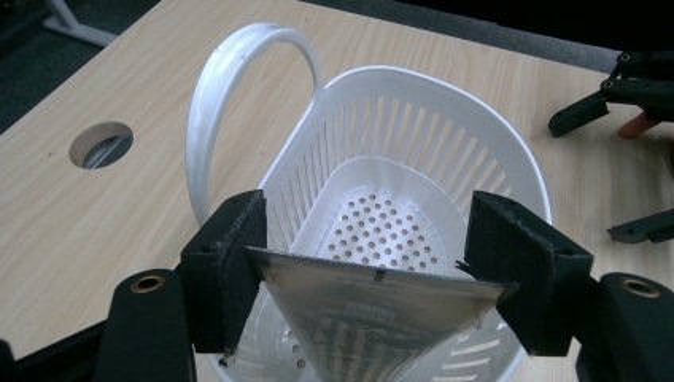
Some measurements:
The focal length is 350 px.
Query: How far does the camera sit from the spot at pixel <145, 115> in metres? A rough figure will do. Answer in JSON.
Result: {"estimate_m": 0.30}
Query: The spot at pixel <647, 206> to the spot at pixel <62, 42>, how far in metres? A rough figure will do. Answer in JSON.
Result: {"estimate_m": 1.90}
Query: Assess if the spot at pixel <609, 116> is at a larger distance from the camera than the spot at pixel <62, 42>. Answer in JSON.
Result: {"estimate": false}
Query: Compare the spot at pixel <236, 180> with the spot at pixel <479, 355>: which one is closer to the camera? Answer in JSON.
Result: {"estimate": "spot at pixel <479, 355>"}
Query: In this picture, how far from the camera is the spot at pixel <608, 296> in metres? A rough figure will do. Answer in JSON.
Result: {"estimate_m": 0.06}
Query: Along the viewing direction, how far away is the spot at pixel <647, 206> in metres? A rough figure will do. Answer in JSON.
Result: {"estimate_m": 0.26}
